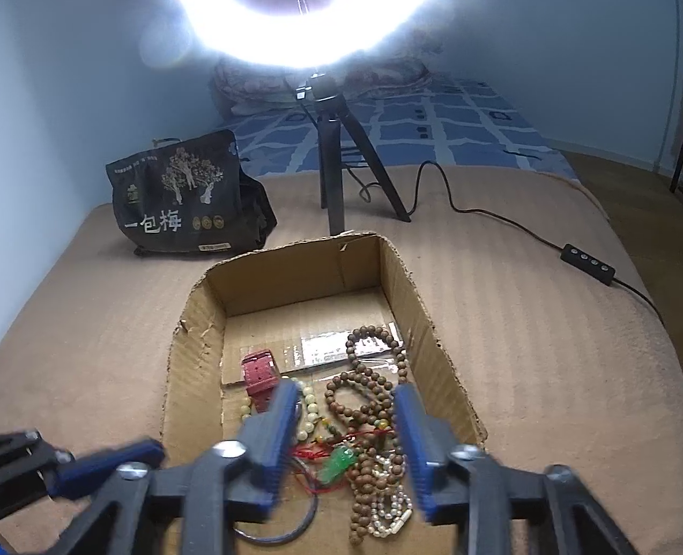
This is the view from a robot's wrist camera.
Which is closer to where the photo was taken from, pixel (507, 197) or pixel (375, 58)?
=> pixel (507, 197)
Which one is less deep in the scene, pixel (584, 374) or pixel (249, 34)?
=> pixel (584, 374)
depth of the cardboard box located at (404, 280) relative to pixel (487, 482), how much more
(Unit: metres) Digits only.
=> 0.183
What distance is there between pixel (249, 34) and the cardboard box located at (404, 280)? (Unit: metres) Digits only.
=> 0.275
